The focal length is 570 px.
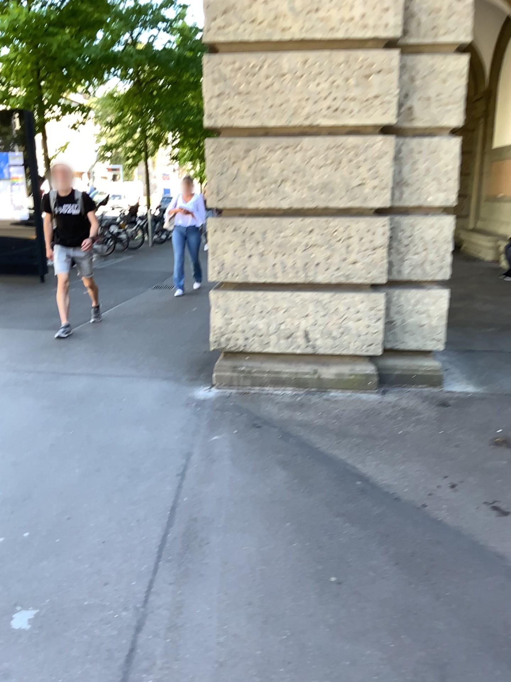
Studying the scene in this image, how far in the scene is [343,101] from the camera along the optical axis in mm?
3613

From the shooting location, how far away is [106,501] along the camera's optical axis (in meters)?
2.64

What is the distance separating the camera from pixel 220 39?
358cm

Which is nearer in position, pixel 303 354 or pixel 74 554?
pixel 74 554

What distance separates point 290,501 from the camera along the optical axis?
2664 millimetres

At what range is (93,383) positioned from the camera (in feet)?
13.9

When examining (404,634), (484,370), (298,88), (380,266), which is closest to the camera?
(404,634)

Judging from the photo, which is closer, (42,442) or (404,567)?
(404,567)

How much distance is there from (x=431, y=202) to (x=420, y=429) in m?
1.55

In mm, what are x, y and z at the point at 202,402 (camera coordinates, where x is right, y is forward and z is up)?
(-378, 3938, -440)

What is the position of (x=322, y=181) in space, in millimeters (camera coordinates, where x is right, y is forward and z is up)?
(435, 3762, 1048)

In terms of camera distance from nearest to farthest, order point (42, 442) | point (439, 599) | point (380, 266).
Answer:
point (439, 599) < point (42, 442) < point (380, 266)

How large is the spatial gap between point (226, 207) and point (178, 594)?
8.50ft

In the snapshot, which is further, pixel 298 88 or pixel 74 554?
pixel 298 88

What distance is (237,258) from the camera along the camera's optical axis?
3926mm

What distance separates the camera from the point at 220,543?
2334 millimetres

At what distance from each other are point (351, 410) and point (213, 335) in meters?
1.12

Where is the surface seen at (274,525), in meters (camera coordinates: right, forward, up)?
(0.08, 2.47, -0.81)

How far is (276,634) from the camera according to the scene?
72.8 inches

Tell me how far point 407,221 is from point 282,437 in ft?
5.69

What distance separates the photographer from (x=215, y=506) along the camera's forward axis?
2.61m

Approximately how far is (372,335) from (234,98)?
72.7 inches

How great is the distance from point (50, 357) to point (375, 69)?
3412 mm
